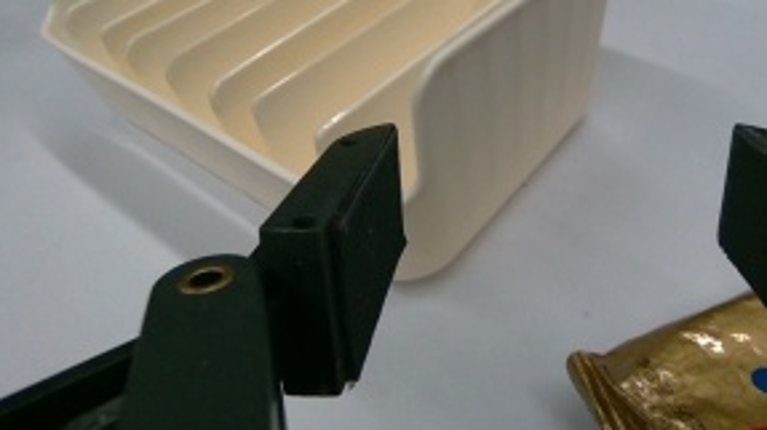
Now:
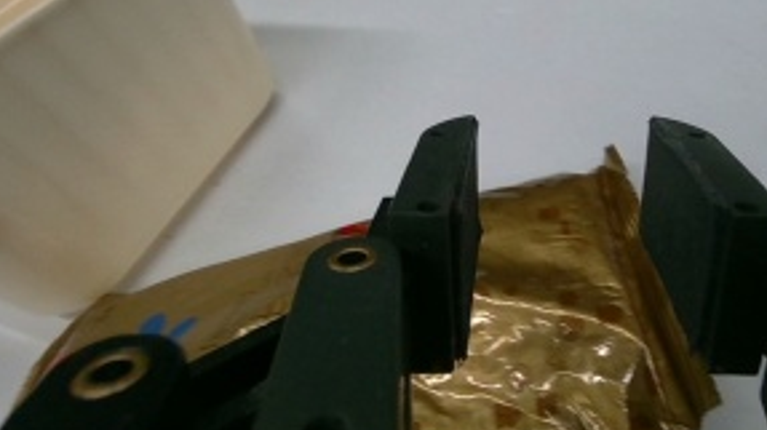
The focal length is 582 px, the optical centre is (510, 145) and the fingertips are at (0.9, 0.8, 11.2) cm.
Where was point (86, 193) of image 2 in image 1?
[473, 169]
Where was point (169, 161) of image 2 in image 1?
[518, 155]
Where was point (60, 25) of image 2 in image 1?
[529, 13]
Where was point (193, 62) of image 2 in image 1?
[567, 69]
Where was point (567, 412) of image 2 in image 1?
out of view
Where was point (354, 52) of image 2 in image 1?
[660, 90]
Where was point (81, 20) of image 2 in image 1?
[541, 12]
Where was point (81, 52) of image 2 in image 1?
[527, 41]
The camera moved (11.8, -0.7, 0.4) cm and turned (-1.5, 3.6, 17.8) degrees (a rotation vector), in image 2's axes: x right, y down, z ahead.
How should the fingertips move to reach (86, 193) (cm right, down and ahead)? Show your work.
Match in image 1: (473, 169)
Lens distortion: small
Without the rotation = (473, 169) rotated by (1.5, -3.6, -17.8) degrees = (444, 170)
Shift in x = 444 − 86 = 358 px
Pixels from centre = 444 − 510 = -66 px
Depth = (focal length × move right − pixels from centre × move ahead) ÷ shift = (582 × 11.8 − (-66) × 0.4) ÷ 358 = (6867.6 − (-26.4)) ÷ 358 = 6894 ÷ 358 = 19.3 cm
Right of the camera = (x − centre x) × depth ÷ focal length = (86 − 510) × 19.3 ÷ 582 = -14.1 cm
Down from the camera = (y − centre y) × depth ÷ focal length = (193 − 145) × 19.3 ÷ 582 = 1.6 cm
From the fingertips = (right, down, depth) − fingertips = (-14.1, 1.6, 19.3) − (0.9, 0.8, 11.2) = (-15.0, 0.8, 8.1) cm
Between the fingers? no
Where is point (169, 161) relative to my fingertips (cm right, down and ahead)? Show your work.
Match in image 1: (518, 155)
Lens distortion: small
Without the rotation = (518, 155) rotated by (1.5, -3.6, -17.8) degrees = (482, 143)
Shift in x = 482 − 169 = 313 px
Pixels from centre = 482 − 510 = -28 px
Depth = (focal length × move right − pixels from centre × move ahead) ÷ shift = (582 × 11.8 − (-28) × 0.4) ÷ 313 = (6867.6 − (-11.2)) ÷ 313 = 6878.8 ÷ 313 = 22.0 cm
Right of the camera = (x − centre x) × depth ÷ focal length = (169 − 510) × 22.0 ÷ 582 = -12.9 cm
Down from the camera = (y − centre y) × depth ÷ focal length = (161 − 145) × 22.0 ÷ 582 = 0.6 cm
From the fingertips = (right, down, depth) − fingertips = (-12.9, 0.6, 22.0) − (0.9, 0.8, 11.2) = (-13.8, -0.2, 10.8) cm
Between the fingers? no
